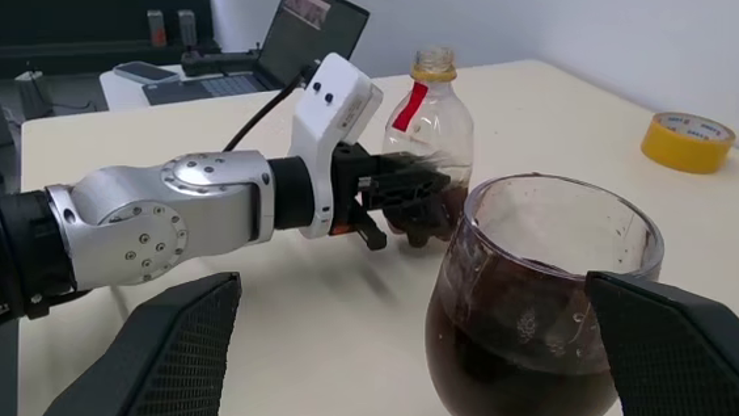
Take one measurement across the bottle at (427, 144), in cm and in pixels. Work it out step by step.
True span ≈ 13.7 cm
Edges: (427, 49), (427, 240)
Span in pixels = 240 − 49 = 191 px
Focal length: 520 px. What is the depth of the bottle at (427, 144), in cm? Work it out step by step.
Depth = focal length × true span / span in pixels = 520 × 13.7 / 191 = 37.3 cm
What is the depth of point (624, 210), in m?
0.17
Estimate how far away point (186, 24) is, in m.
1.51
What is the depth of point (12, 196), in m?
0.26
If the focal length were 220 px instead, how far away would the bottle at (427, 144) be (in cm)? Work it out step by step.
Depth = focal length × true span / span in pixels = 220 × 13.7 / 191 = 15.8 cm
